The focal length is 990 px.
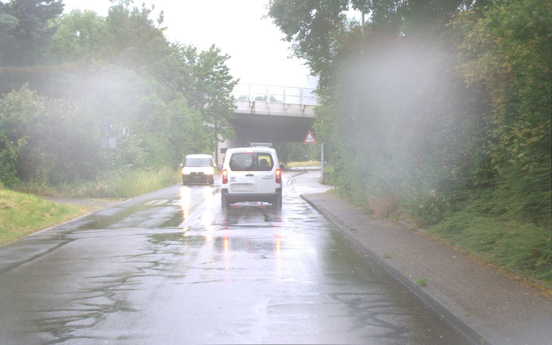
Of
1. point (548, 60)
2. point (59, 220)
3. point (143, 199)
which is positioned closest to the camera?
point (548, 60)

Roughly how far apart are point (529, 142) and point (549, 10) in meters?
3.14

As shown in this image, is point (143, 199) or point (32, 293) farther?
point (143, 199)

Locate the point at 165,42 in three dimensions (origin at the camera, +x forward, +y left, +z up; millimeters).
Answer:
(75925, 8351, 9679)

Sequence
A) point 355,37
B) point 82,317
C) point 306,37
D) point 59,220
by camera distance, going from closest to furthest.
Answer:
point 82,317 → point 306,37 → point 59,220 → point 355,37

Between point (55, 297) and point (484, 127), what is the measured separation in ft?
24.7

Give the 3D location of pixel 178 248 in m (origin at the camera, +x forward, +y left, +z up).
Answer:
(16.71, 1.61, -1.34)

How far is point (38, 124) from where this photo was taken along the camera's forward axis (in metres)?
36.1

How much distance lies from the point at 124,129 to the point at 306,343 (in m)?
38.2

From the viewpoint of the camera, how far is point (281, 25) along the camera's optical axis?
2353 centimetres

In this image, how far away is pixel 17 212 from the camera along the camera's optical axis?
2348 cm

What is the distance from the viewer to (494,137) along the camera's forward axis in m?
15.3

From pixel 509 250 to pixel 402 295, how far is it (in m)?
2.10

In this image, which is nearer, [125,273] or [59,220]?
[125,273]

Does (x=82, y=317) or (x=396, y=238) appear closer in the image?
(x=82, y=317)

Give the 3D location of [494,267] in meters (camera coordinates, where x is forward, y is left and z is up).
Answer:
(11.95, -2.67, -1.19)

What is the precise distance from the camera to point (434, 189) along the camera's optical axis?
18.7m

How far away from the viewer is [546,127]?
1196 cm

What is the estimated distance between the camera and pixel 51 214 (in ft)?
81.6

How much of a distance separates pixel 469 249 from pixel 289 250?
14109 millimetres

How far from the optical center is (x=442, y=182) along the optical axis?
58.8ft

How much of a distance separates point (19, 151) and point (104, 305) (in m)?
26.6

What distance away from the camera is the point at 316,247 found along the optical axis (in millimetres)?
58348
